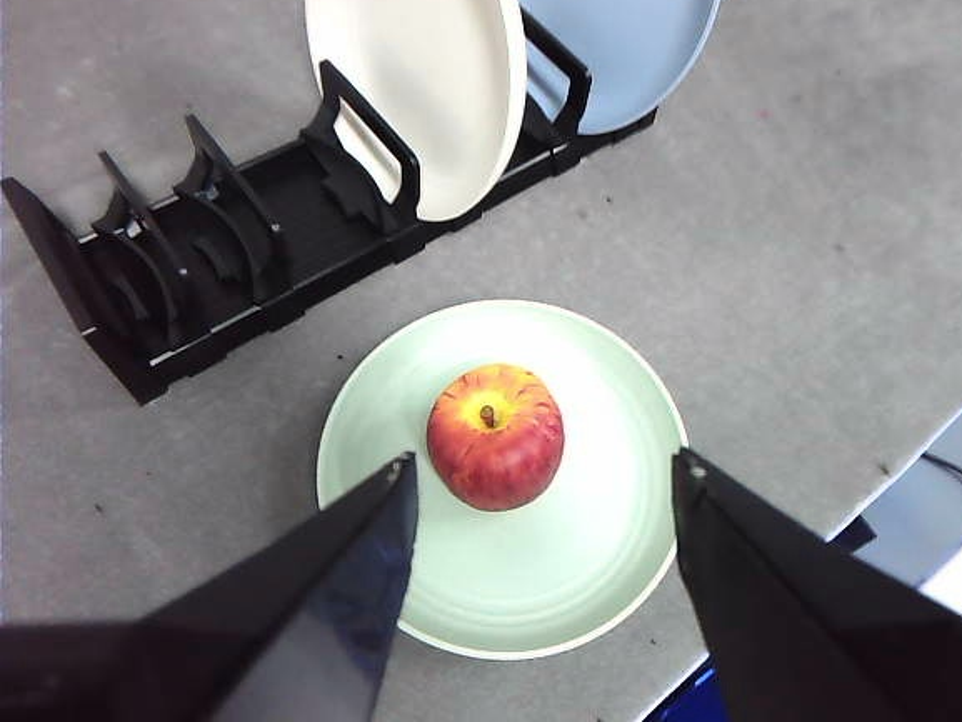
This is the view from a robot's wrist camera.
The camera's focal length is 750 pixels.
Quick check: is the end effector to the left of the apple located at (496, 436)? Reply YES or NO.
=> NO
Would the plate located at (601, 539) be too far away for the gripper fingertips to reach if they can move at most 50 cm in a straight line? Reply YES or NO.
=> NO
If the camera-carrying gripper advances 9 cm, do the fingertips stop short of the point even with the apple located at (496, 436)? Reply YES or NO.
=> YES
